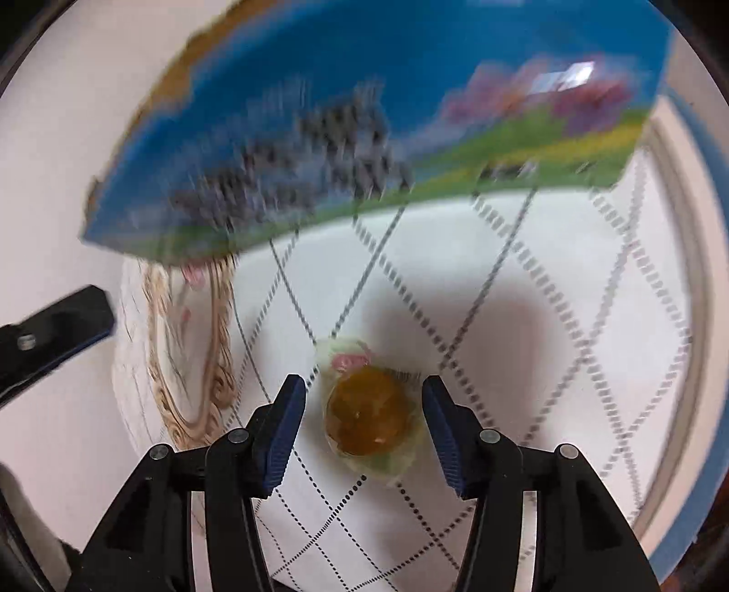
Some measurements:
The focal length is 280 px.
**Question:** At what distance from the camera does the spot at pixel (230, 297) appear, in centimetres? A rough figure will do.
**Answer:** 20 cm from the camera.

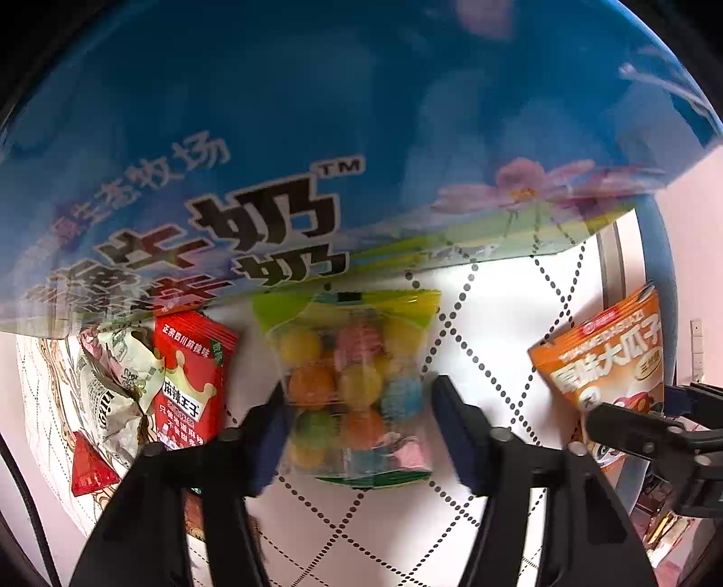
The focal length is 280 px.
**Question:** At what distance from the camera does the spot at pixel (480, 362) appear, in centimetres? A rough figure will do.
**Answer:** 14 cm from the camera.

